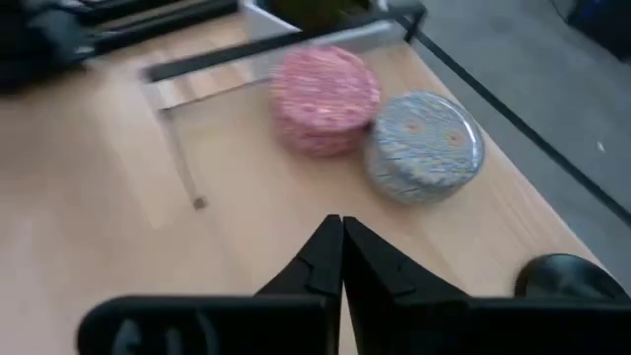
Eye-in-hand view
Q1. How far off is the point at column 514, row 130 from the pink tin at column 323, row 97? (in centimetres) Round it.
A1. Roughly 172 centimetres

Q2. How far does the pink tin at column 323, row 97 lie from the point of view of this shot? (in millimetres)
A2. Roughly 171 millimetres

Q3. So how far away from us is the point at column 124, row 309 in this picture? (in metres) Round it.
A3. Roughly 0.03 metres

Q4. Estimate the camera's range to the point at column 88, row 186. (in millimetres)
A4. Roughly 315 millimetres

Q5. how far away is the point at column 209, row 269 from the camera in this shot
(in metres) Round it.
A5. Roughly 0.30 metres

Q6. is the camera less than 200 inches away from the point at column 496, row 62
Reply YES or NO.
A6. YES

